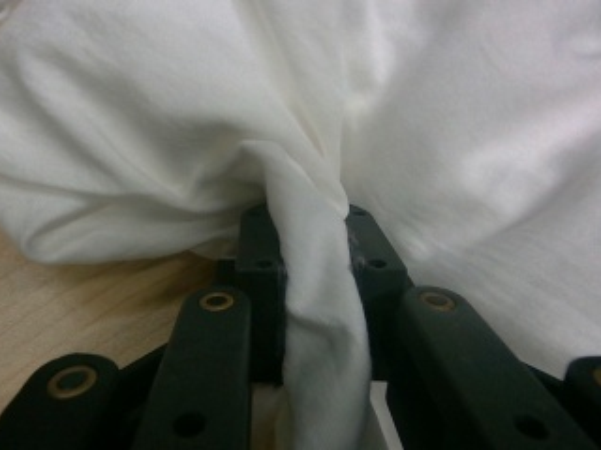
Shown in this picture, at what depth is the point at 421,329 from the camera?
0.225 ft

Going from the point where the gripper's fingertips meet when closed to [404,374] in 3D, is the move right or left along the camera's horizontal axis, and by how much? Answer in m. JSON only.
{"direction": "right", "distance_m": 0.019}

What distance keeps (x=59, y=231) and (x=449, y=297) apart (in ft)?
0.27

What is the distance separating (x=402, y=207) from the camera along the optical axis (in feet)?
0.34

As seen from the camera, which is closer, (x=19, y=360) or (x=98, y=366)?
(x=98, y=366)

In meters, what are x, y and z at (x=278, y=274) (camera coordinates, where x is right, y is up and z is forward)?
(-0.004, -0.009, 0.077)

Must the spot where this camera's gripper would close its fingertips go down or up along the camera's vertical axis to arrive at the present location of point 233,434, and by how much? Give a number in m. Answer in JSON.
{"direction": "down", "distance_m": 0.017}

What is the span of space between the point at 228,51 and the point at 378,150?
0.150 feet

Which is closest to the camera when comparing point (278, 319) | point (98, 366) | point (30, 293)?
point (98, 366)

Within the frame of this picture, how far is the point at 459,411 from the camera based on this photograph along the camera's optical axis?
0.178 ft

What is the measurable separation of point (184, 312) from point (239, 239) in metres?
0.02

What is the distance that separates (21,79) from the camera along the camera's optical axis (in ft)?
0.26

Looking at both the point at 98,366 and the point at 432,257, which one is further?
the point at 432,257

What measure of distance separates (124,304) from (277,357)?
0.161 ft

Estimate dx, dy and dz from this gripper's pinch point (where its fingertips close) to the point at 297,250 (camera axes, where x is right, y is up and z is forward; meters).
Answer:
(0.000, 0.002, -0.030)

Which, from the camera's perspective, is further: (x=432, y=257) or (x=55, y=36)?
(x=432, y=257)

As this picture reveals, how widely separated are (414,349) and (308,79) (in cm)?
7.0

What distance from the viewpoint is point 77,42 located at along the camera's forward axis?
0.08m

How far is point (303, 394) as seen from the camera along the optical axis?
0.246ft

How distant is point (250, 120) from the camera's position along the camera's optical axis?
0.09 m

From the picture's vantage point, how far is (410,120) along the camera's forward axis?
111 mm

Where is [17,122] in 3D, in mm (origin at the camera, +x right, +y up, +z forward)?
(-60, 22, 81)

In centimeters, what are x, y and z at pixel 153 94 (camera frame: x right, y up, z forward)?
(-3.2, 2.8, 8.5)

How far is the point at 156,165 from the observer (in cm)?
9.2

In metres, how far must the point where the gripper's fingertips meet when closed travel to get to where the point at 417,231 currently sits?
0.03

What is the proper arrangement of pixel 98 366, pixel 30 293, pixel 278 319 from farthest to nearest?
pixel 30 293
pixel 278 319
pixel 98 366

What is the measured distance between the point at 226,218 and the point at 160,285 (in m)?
0.02
